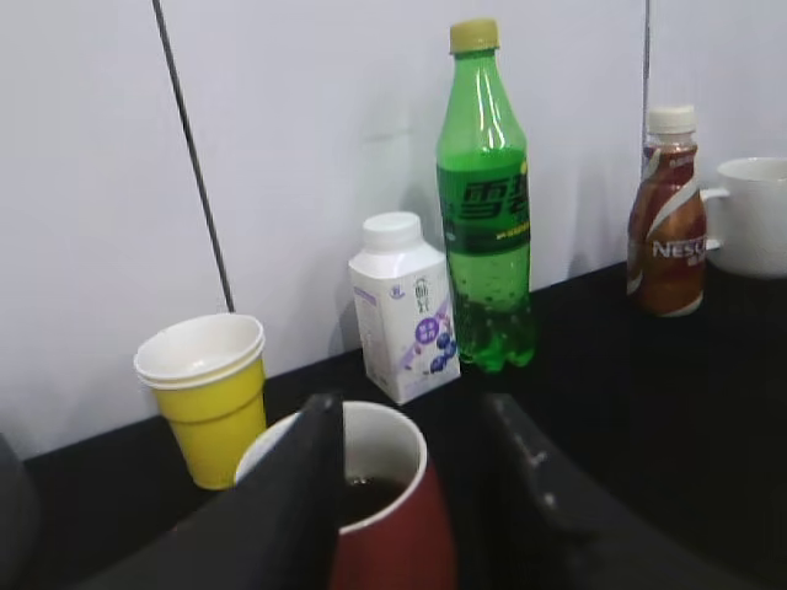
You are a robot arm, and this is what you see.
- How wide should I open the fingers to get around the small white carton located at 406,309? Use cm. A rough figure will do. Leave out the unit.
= 6
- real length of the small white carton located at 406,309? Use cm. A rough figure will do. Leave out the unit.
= 12
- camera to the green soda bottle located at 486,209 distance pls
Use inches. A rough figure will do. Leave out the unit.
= 15
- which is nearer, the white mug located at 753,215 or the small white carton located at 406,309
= small white carton
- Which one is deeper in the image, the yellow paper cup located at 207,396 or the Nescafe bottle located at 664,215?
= Nescafe bottle
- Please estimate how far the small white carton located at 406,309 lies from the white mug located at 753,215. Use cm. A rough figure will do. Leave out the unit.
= 32
